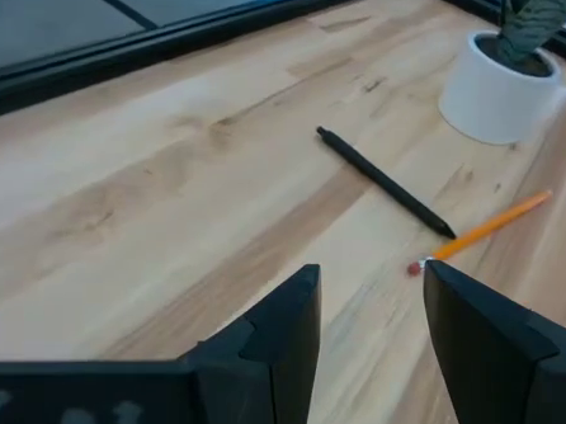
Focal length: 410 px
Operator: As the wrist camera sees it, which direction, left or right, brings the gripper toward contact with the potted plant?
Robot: right
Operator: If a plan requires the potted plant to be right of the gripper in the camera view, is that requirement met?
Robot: yes
